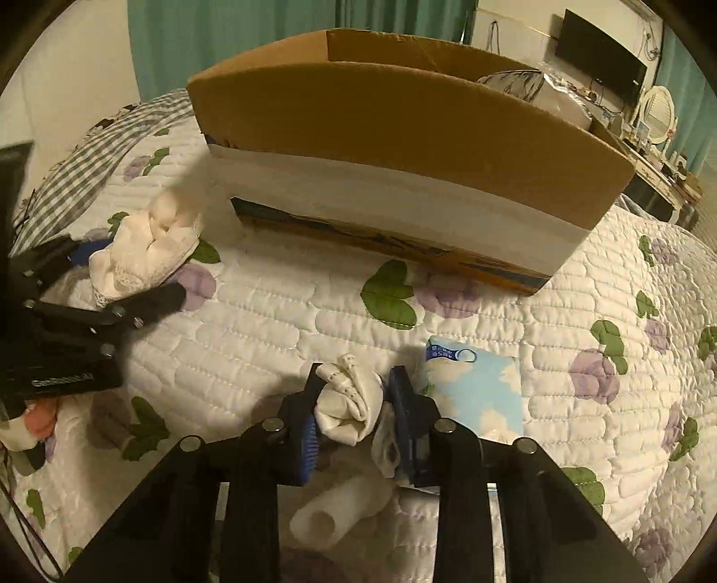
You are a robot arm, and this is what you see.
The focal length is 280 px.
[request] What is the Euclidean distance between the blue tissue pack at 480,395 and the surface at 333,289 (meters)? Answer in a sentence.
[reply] I get 0.101 meters.
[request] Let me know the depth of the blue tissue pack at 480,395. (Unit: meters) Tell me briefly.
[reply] Close to 0.109 meters.
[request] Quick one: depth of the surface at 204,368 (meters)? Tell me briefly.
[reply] Looks like 0.137 meters.
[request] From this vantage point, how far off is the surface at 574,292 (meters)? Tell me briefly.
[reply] About 0.162 meters from the camera.
